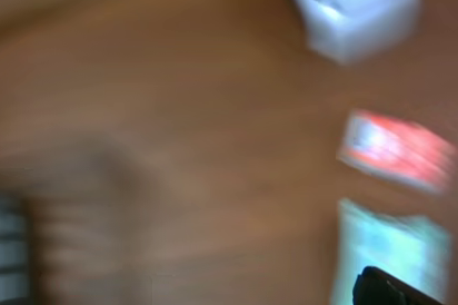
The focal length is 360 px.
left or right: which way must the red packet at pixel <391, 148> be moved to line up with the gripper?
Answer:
left
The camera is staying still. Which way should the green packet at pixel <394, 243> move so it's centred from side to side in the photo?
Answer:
left
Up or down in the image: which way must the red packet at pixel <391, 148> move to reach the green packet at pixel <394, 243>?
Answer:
down
